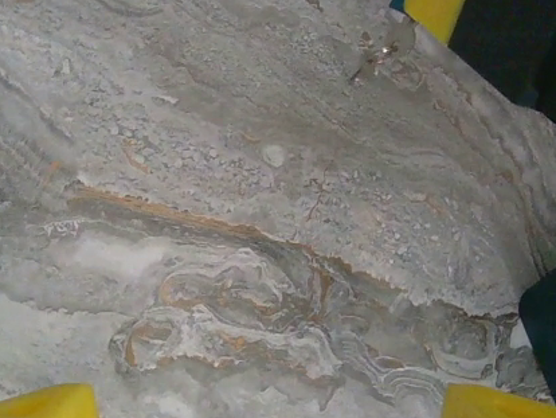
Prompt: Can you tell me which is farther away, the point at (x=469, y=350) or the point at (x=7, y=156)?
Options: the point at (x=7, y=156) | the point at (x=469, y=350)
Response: the point at (x=469, y=350)

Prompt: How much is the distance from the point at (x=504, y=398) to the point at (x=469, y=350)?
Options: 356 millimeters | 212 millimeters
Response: 212 millimeters

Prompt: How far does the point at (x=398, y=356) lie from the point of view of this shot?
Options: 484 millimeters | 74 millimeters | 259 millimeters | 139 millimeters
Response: 259 millimeters

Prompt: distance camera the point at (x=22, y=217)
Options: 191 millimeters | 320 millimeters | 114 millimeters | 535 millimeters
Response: 191 millimeters

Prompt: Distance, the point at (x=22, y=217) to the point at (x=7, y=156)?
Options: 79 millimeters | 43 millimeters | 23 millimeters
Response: 23 millimeters

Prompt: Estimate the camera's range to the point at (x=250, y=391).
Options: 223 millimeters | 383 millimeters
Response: 223 millimeters

